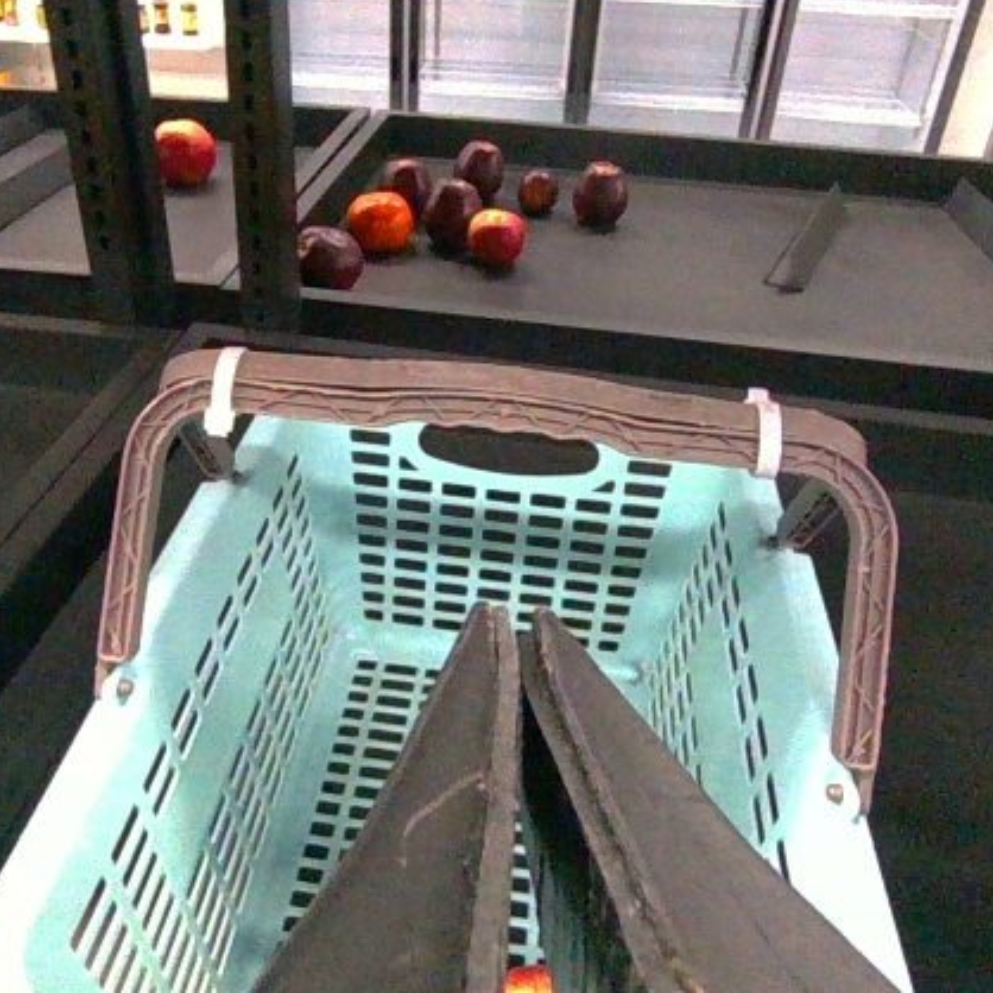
Exceeds 200 millimetres in width: the orange-red fruit at [381, 219]? Reply YES or NO.
NO.
Which is nearer to the camera, would you say: the apple at [454, 203] or the basket?
The basket.
camera to the black post at [264, 219] distance pls
Say it as you would aloud.
Eight hundred thirty-one millimetres.
what is distance of the orange-red fruit at [381, 219] to the camera
Say it as you would aloud.
One thousand two hundred sixty-eight millimetres.
